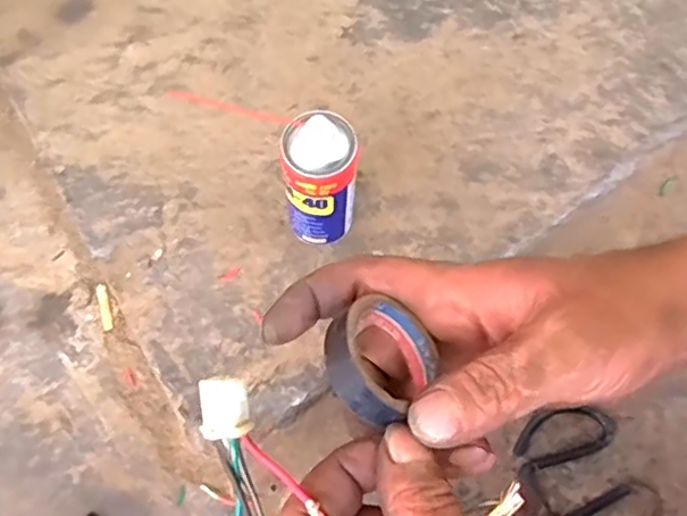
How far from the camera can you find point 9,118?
75.8 cm

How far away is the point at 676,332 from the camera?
10.14 inches

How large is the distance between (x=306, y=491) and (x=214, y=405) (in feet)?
0.154

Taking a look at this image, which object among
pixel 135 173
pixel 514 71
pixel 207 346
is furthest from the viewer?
pixel 514 71

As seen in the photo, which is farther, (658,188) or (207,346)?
(658,188)

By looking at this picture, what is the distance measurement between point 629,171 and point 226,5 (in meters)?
0.507

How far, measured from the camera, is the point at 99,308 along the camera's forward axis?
672 millimetres

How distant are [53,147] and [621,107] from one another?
636mm

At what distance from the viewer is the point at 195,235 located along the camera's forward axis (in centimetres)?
67.4

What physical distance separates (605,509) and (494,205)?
0.302 metres

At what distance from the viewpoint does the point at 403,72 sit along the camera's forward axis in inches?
29.58

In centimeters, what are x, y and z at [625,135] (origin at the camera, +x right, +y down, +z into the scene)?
(31.1, -13.5, 73.4)

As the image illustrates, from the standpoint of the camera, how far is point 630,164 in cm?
72.4

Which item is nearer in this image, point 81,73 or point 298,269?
point 298,269

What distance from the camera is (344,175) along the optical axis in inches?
21.42

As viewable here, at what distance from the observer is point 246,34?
77.5 centimetres

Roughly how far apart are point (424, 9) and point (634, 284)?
2.036ft

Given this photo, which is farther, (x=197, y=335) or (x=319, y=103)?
(x=319, y=103)

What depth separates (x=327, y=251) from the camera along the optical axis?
0.671 metres

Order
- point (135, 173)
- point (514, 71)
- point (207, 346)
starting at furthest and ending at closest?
point (514, 71), point (135, 173), point (207, 346)

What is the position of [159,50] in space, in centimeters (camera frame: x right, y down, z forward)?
(-21.9, -24.7, 76.5)

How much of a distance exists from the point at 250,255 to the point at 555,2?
1.639 ft

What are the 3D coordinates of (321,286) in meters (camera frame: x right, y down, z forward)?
(-0.009, 0.012, 0.272)
